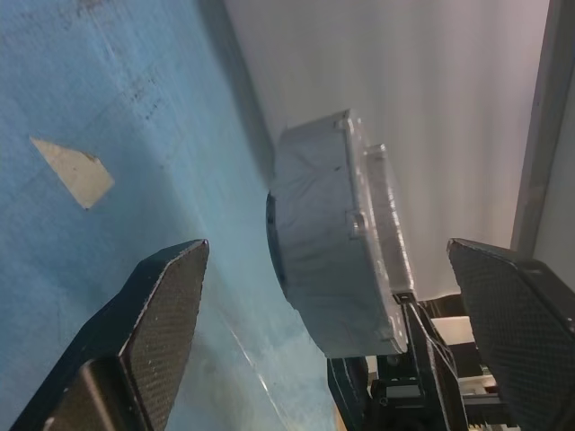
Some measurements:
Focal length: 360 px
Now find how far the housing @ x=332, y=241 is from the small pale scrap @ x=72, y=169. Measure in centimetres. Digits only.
9.9
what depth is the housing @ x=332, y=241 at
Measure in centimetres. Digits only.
8.2
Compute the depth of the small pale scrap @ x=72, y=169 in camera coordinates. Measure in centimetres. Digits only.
12.4
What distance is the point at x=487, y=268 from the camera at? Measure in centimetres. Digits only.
8.6
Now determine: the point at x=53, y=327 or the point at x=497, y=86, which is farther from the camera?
point at x=497, y=86
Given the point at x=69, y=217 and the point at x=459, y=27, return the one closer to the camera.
point at x=69, y=217
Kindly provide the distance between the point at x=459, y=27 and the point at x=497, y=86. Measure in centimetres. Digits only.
9.6
